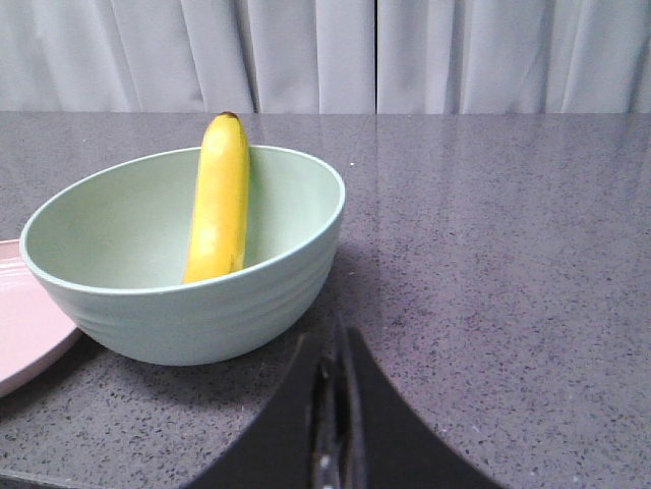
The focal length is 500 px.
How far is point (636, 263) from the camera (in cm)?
39.8
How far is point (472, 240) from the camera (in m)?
0.442
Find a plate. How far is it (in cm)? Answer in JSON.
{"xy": [25, 337], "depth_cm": 36.3}
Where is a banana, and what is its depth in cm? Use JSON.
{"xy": [219, 204], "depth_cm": 35.4}
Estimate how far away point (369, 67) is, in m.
0.748
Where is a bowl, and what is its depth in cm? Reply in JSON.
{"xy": [193, 324], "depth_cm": 25.9}
